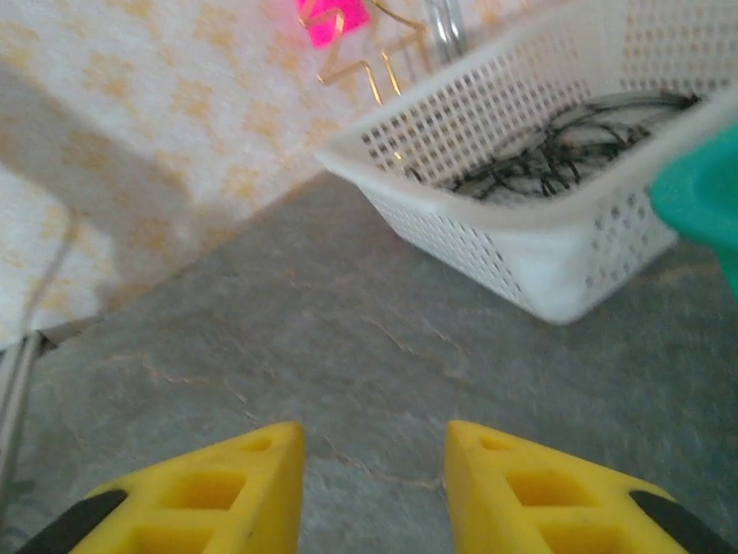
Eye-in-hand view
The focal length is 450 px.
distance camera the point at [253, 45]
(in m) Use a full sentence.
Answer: Measured from the camera, the point at [253, 45] is 0.594 m away.
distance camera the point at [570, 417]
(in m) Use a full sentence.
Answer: Measured from the camera, the point at [570, 417] is 0.219 m away.
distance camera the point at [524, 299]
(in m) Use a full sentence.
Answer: Measured from the camera, the point at [524, 299] is 0.261 m away.
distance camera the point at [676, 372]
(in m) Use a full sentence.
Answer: Measured from the camera, the point at [676, 372] is 0.217 m away.
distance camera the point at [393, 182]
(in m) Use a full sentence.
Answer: Measured from the camera, the point at [393, 182] is 0.252 m away.
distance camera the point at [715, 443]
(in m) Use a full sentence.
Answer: Measured from the camera, the point at [715, 443] is 0.187 m away.
